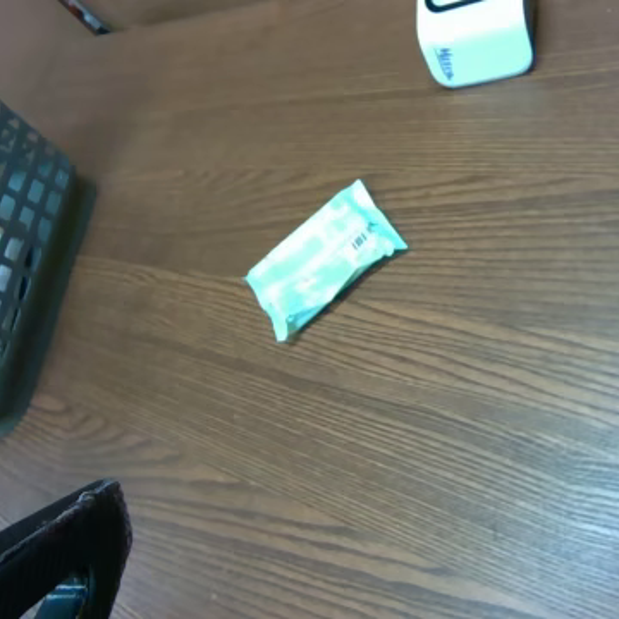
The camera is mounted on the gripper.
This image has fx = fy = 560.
<question>What's the camera depth reading for the glossy green tea packet at <348, 238>, in centimetres?</question>
<answer>about 45.7 cm</answer>
<question>Where does the glossy green tea packet at <348, 238> sit laterally compared with the fingertips, in centimetres?</question>
<answer>4.0 cm to the left</answer>
